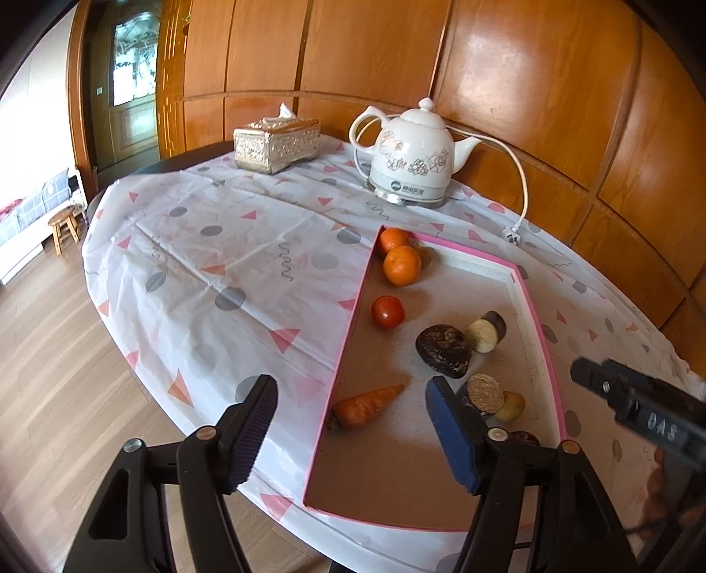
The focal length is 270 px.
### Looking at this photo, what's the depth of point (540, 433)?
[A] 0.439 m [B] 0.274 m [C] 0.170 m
C

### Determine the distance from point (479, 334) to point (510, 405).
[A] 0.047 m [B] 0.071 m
B

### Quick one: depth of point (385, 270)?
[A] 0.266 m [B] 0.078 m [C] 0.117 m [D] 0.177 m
A

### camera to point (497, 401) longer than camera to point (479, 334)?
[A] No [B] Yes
A

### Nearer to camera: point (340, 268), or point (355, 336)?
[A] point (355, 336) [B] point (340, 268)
A

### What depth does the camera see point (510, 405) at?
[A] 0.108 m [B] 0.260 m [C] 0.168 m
C

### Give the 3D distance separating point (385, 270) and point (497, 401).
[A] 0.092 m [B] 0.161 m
B

